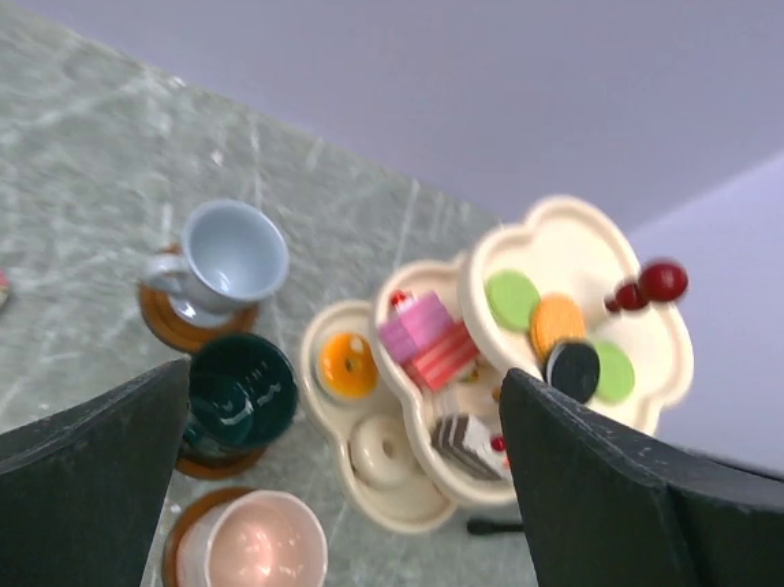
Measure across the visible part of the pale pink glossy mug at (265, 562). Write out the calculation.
Real size ≈ 10.7 cm
Edges: (176, 566), (327, 560)
Size in pixels = √((327 - 176)² + (566 - 560)²) = 151 px
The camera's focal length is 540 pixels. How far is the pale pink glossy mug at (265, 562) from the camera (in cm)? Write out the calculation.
Distance from the camera = focal length × real size / size in pixels = 540 × 10.7 / 151 = 38.3 cm
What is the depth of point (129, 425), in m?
0.113
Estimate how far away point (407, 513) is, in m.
0.535
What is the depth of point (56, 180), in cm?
47.0
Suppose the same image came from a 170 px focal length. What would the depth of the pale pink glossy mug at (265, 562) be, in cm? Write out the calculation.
Distance from the camera = focal length × real size / size in pixels = 170 × 10.7 / 151 = 12.0 cm
